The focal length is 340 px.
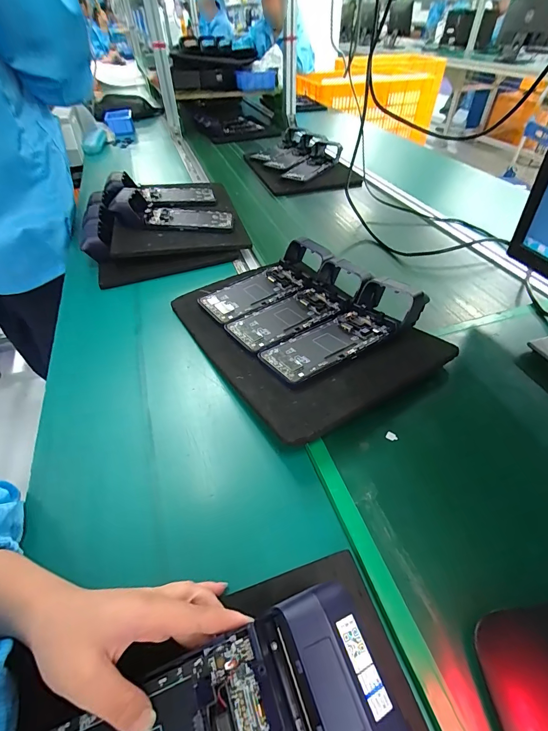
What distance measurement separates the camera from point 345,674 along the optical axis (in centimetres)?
16.7

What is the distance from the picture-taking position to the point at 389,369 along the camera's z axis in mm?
385

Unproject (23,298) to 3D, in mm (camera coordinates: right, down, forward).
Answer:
(-531, -141, 730)

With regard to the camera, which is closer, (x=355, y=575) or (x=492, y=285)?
(x=355, y=575)

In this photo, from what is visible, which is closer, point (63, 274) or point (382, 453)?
point (382, 453)

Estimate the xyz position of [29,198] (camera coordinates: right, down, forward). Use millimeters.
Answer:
(-476, -325, 672)

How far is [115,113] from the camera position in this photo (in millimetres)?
1120

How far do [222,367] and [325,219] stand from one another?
620 millimetres

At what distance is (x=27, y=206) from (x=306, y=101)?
1405 millimetres

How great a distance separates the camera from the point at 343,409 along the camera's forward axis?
344mm

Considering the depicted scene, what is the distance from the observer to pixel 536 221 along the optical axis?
1.391 feet

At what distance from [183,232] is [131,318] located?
21.3 centimetres

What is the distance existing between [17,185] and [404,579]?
2.821 ft

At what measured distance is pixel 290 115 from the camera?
129.4 cm

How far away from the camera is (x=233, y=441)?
0.377 meters

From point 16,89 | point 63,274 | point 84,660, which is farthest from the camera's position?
point 63,274

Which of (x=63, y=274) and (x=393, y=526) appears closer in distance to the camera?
(x=393, y=526)

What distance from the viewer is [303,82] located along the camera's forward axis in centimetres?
179.8

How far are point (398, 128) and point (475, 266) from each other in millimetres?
1810

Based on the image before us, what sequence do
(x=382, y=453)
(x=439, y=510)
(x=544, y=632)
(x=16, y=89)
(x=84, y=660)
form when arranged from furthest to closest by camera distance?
(x=16, y=89) → (x=382, y=453) → (x=439, y=510) → (x=544, y=632) → (x=84, y=660)

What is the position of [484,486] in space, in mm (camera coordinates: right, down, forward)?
(201, 116, 329)

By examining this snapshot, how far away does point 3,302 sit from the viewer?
73.8 centimetres

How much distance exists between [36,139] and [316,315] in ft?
1.998
